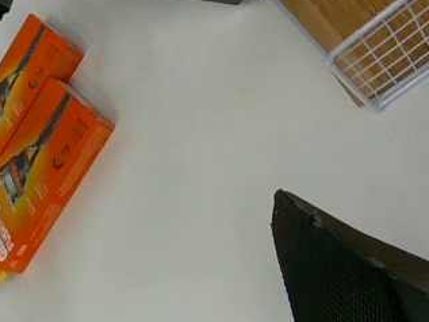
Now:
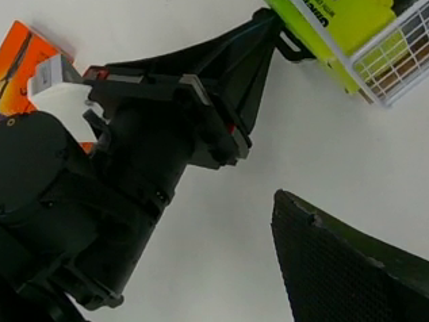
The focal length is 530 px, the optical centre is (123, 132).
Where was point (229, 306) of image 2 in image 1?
[223, 314]
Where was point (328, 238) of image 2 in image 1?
on the gripper
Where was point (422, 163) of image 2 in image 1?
out of view
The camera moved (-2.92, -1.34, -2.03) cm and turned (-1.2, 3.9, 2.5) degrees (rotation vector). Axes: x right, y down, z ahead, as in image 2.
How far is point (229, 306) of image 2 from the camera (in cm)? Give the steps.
In image 1: (223, 314)
Lens distortion: small
With the camera's turn undone = (223, 314) rotated by (1.2, -3.9, -2.5) degrees = (193, 296)
Parallax in x = 193 - 229 = -36 px
Pixels from centre = 193 - 123 = 70 px
Depth = (focal length × move right - pixels from centre × move ahead) / parallax = (530 × (-2.92) - 70 × (-2.03)) / (-36) = (-1547.6 - (-142.1)) / (-36) = -1405.5 / (-36) = 39.0 cm
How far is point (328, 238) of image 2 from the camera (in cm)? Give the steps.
In image 1: it moves with the camera, so can't triangulate
Depth by eye ≈ 10.8 cm
